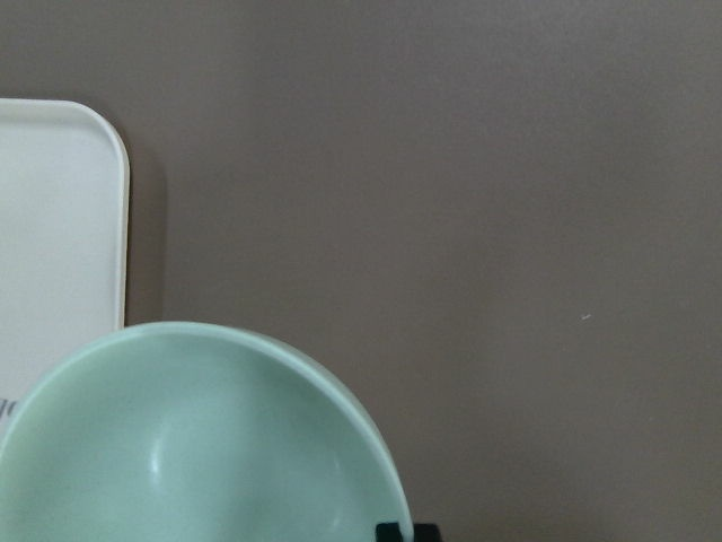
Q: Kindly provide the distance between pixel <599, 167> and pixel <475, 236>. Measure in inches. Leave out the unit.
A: 2.5
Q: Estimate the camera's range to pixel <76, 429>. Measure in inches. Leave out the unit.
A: 7.4
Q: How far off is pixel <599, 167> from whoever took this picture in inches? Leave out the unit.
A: 9.6
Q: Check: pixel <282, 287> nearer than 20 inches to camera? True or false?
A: true
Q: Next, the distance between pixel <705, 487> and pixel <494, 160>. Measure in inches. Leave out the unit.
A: 7.2
